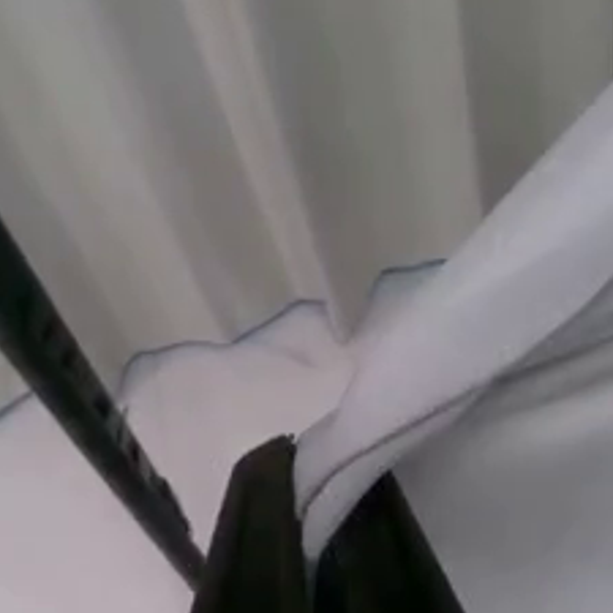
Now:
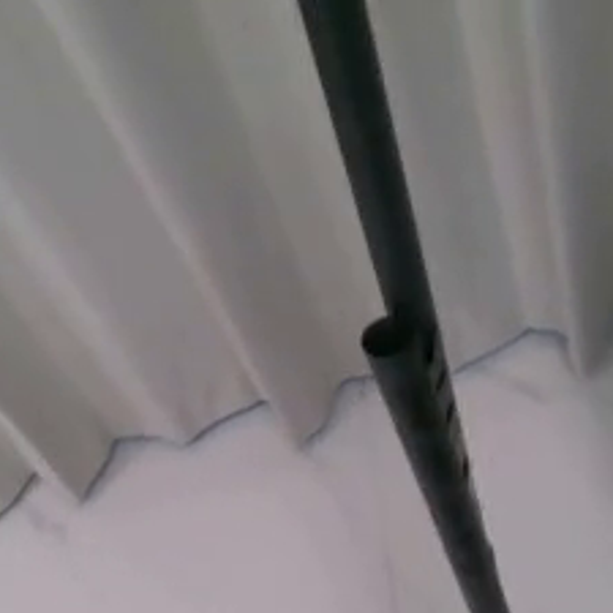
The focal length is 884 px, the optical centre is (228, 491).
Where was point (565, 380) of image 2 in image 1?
[329, 344]
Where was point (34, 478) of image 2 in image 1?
out of view
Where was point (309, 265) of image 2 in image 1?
[84, 247]
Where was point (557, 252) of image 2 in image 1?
[304, 228]
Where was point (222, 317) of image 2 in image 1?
hidden
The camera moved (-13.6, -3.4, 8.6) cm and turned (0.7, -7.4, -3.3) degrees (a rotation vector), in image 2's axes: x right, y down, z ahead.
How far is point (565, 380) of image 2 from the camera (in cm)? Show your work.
Match in image 1: (329, 344)
Lens distortion: small
Without the rotation = (329, 344) rotated by (-0.7, 7.4, 3.3) degrees = (455, 361)
Parallax in x = 455 - 565 = -110 px
Pixels from centre = 455 - 228 = 227 px
Depth = (focal length * move right - pixels from centre * move ahead) / parallax = (884 * (-13.6) - 227 * 8.6) / (-110) = (-12022.4 - 1952.2) / (-110) = -13974.6 / (-110) = 127.0 cm
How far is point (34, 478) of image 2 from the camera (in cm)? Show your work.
Match in image 1: out of view, so can't triangulate
Depth by eye: about 156.6 cm
